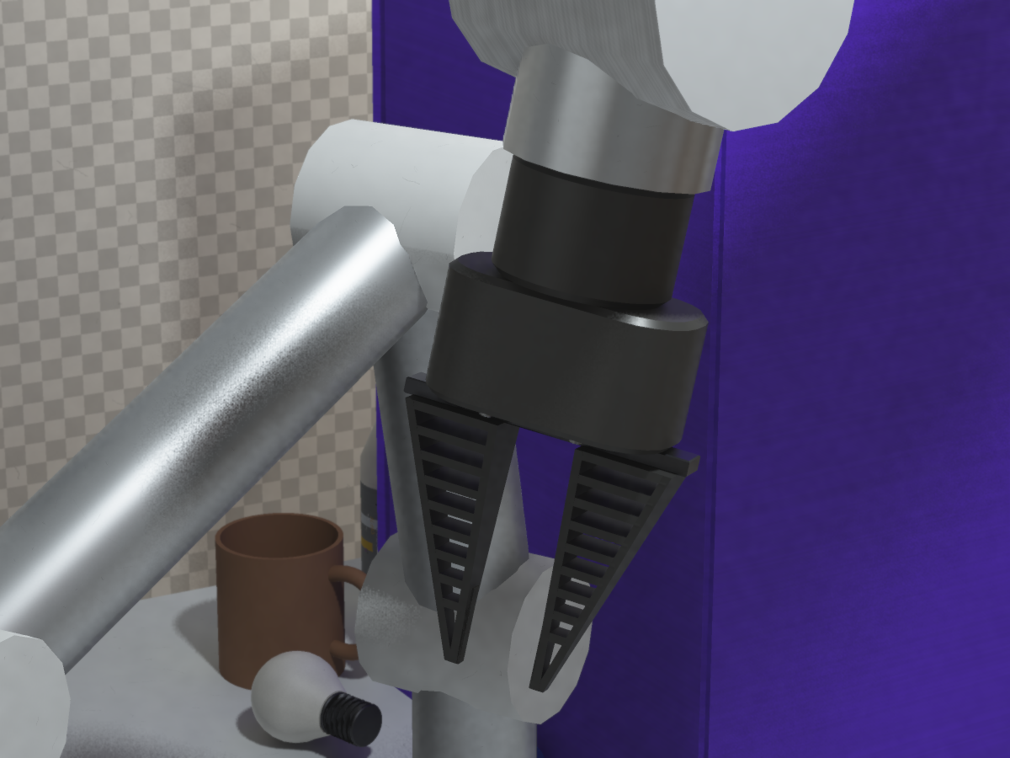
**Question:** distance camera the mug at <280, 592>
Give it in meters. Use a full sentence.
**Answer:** The distance from the camera to the mug at <280, 592> is 1.64 m.

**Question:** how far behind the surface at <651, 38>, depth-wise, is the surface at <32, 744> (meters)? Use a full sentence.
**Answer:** The additional distance from the camera to the surface at <32, 744>, beyond the surface at <651, 38>, is 0.17 m.

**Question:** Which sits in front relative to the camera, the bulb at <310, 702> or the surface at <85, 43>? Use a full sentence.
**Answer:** From the camera's viewpoint, the closer of the bulb at <310, 702> and the surface at <85, 43> is the bulb at <310, 702>.

